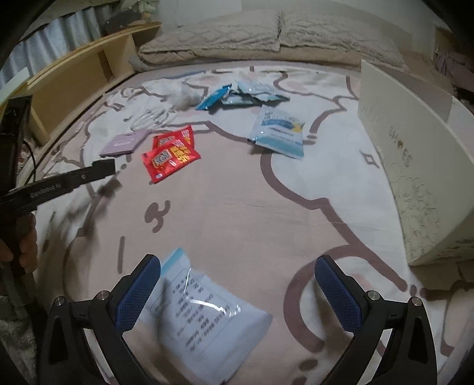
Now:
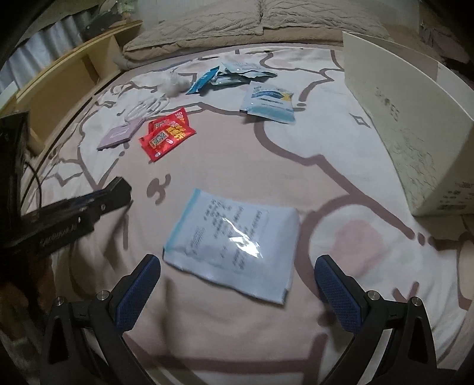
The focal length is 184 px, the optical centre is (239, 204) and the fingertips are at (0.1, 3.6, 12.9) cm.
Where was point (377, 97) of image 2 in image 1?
[391, 137]
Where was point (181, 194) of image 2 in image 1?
[177, 228]
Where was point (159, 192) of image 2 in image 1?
[157, 219]
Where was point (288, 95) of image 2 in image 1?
[299, 125]
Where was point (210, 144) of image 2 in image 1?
[213, 174]
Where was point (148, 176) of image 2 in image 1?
[148, 198]
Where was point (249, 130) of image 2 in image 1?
[255, 163]
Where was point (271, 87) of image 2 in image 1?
[283, 114]
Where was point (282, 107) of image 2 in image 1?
[292, 140]
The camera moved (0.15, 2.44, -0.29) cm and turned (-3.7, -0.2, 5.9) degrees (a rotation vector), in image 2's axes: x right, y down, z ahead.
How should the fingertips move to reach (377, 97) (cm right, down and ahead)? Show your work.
Match in image 1: (391, 137)
Lens distortion: too large to triangulate
Estimated depth ≈ 14.6 cm
Right of the camera ≈ 16.9 cm
Down from the camera ≈ -13.1 cm
From the fingertips = (right, down, depth) - fingertips = (16.9, -13.1, 14.6) - (0.1, 3.6, 12.9) = (16.8, -16.7, 1.7) cm
If I closed now, would that point be between the fingertips? no
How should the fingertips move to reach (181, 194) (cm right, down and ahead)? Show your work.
Match in image 1: (177, 228)
Lens distortion: small
Without the rotation = (177, 228) rotated by (3.7, 0.2, -5.9) degrees = (180, 222)
Parallax in y = 222 - 194 = 28 px
Pixels from centre = 222 - 204 = 18 px
Depth = (focal length × move down - pixels from centre × move ahead) / parallax = (184 × 2.44 - 18 × (-0.29)) / 28 = (448.96 - (-5.22)) / 28 = 454.18 / 28 = 16.2 cm
Right of the camera ≈ -5.2 cm
Down from the camera ≈ -1.0 cm
From the fingertips = (right, down, depth) - fingertips = (-5.2, -1.0, 16.2) - (0.1, 3.6, 12.9) = (-5.3, -4.6, 3.3) cm
If I closed now, would that point be between the fingertips? no
